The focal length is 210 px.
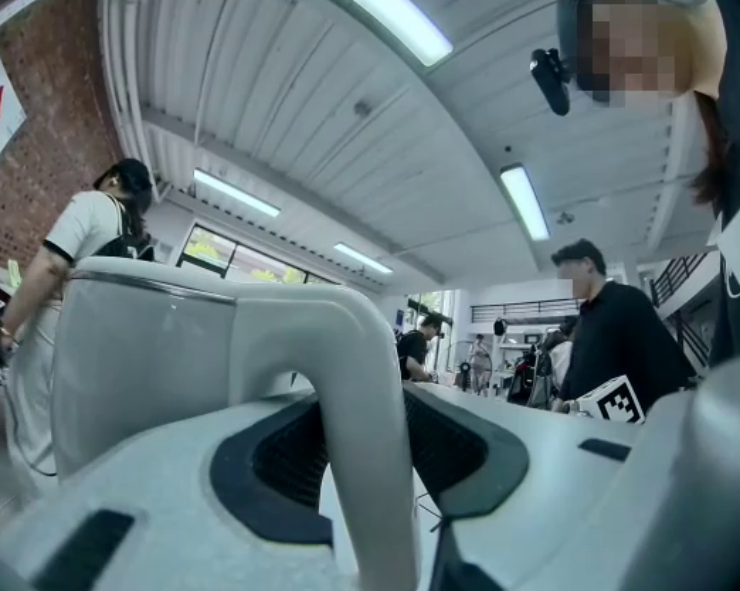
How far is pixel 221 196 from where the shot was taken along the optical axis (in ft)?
9.51

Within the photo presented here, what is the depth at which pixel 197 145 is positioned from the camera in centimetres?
163.2

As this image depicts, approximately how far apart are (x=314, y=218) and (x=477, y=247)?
264.0 cm

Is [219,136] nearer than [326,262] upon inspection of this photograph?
Yes

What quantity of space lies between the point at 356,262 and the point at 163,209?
399.2 cm

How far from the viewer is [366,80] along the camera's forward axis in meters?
1.17

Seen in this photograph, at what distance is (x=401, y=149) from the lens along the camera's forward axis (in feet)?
5.85

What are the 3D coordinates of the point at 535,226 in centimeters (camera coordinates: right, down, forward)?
(176.6, -70.7, 190.1)

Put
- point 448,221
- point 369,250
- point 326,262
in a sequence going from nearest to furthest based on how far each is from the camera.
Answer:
1. point 448,221
2. point 369,250
3. point 326,262

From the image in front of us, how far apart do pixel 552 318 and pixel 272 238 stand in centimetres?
505.1

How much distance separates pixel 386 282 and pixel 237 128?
4160 millimetres

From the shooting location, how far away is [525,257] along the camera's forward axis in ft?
10.01

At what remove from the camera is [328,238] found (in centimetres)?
381.8

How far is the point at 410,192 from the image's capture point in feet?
7.65

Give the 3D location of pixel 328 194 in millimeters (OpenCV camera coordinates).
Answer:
(-547, -1332, 2608)

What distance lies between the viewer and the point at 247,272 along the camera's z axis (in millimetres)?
3845

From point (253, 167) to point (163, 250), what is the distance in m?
2.43

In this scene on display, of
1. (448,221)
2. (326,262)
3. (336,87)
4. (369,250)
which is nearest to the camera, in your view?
(336,87)

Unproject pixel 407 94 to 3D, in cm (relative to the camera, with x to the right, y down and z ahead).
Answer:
(31.3, -154.3, 124.3)

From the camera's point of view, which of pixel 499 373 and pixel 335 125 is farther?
pixel 499 373

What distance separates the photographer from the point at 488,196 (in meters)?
2.10

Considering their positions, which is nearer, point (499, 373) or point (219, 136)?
point (219, 136)

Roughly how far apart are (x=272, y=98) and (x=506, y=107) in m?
1.97
